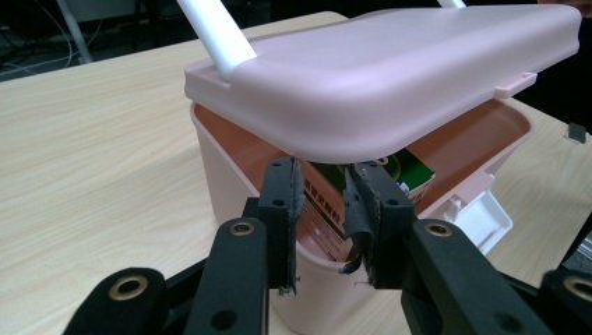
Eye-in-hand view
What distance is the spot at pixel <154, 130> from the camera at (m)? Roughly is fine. 0.37 m.
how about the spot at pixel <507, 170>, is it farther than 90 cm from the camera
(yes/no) No.
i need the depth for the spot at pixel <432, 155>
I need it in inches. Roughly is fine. 12 in.
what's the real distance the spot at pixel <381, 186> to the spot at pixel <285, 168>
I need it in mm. 30 mm.
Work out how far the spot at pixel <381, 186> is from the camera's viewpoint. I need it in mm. 86 mm.
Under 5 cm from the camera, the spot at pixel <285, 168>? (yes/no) No.
